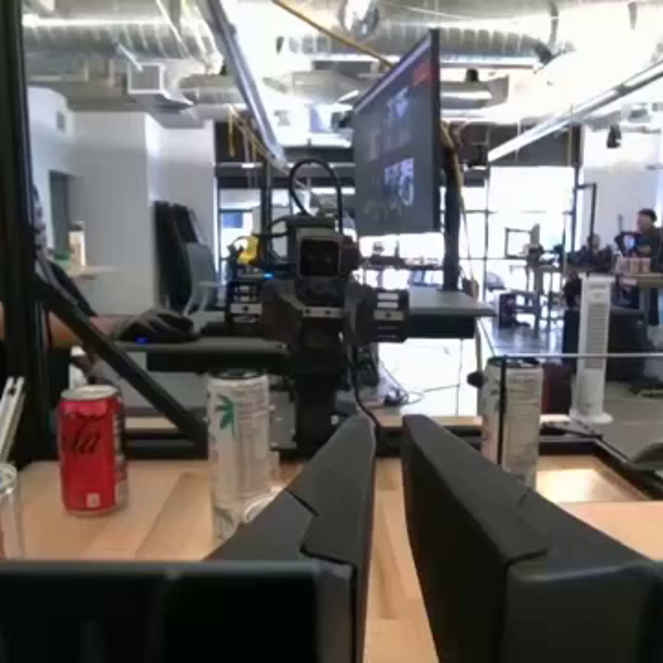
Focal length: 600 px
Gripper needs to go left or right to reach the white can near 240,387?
left
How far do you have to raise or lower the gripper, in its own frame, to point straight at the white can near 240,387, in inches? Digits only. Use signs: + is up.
-6.9
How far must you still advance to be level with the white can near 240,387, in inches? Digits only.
15.2
